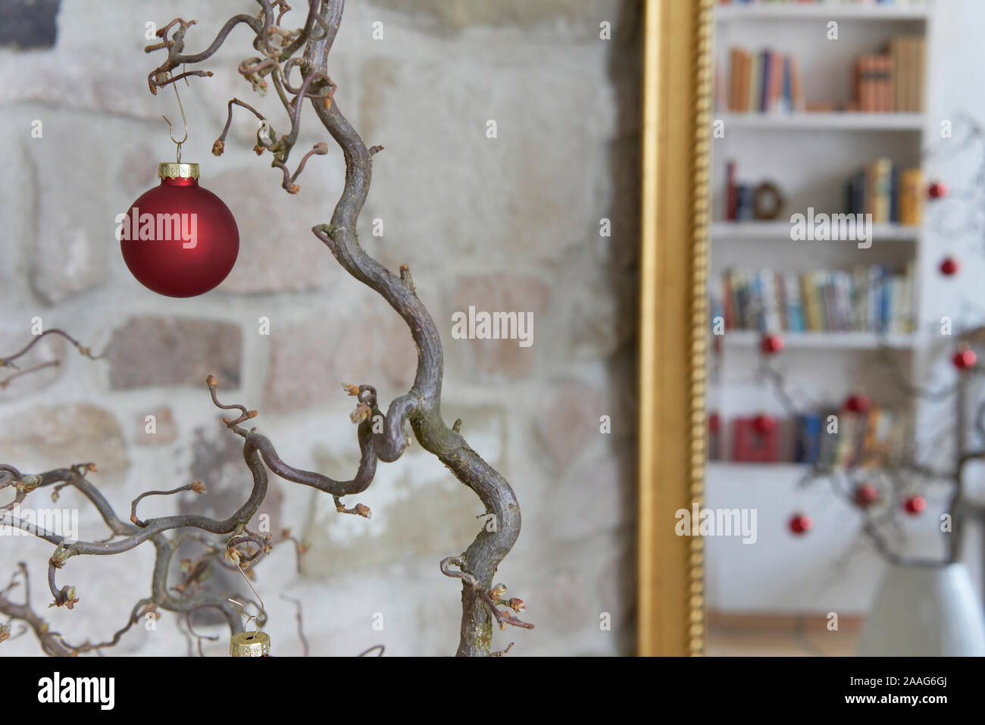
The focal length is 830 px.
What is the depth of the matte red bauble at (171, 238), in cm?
44.0
